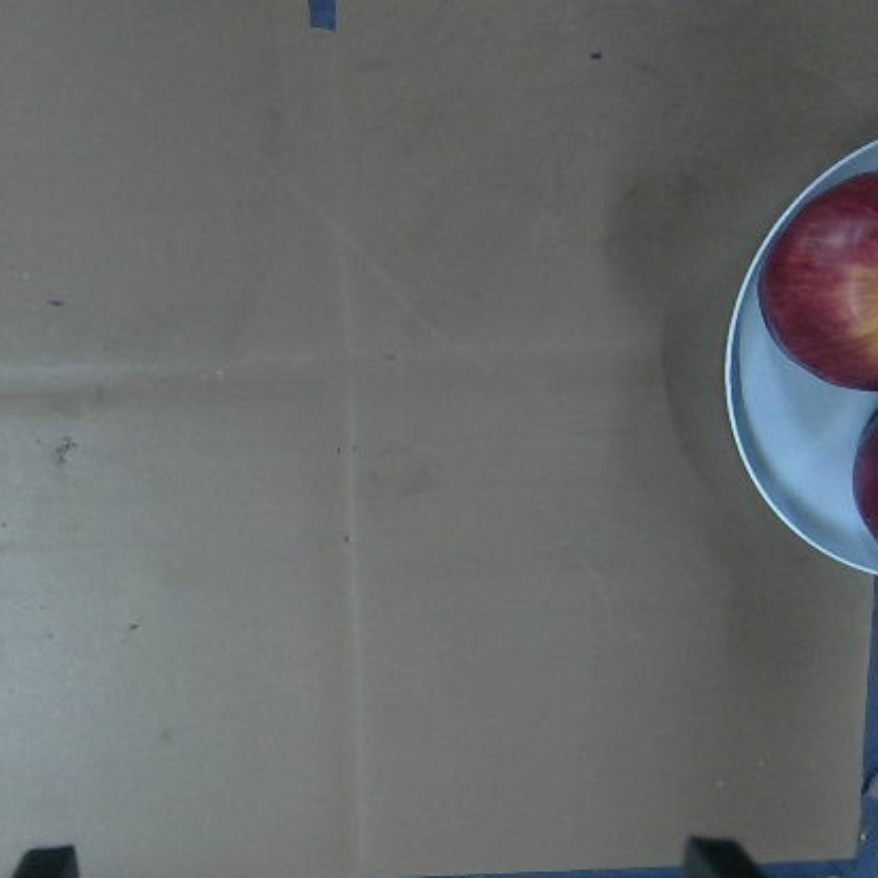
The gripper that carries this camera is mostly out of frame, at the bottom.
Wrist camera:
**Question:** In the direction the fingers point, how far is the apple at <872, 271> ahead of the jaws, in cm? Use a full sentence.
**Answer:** The approach depth from the fingertips to the apple at <872, 271> is about 19 centimeters.

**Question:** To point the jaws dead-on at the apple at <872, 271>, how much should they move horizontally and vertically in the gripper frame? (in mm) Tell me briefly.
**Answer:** Move the gripper 185 millimeters right and 124 millimeters up.

